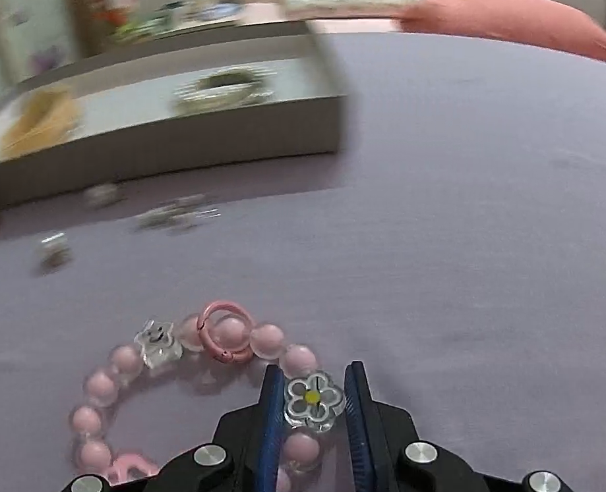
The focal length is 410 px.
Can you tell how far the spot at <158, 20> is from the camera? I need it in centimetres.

about 181.1cm

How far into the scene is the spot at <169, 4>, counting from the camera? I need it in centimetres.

about 184.3cm

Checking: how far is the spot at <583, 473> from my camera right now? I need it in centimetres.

about 9.3cm

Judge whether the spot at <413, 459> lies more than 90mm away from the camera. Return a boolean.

false

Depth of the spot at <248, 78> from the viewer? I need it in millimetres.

about 298mm

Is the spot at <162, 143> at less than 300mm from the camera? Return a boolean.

true

